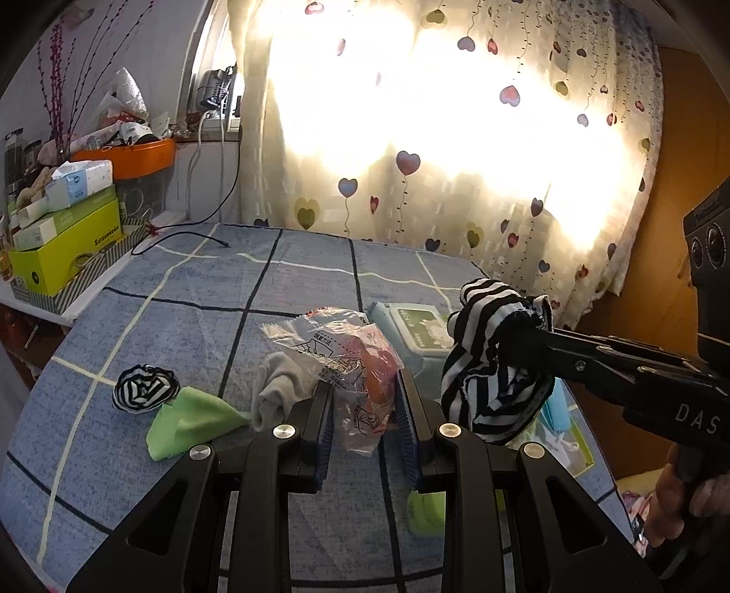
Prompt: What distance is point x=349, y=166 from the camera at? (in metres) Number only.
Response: 0.589

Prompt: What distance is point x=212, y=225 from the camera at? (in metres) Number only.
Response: 0.568

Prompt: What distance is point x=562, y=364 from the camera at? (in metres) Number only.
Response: 0.092

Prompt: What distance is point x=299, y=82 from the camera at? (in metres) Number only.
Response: 0.464

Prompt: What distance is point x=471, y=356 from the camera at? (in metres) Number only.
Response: 0.110

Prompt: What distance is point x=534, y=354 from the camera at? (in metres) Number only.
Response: 0.101

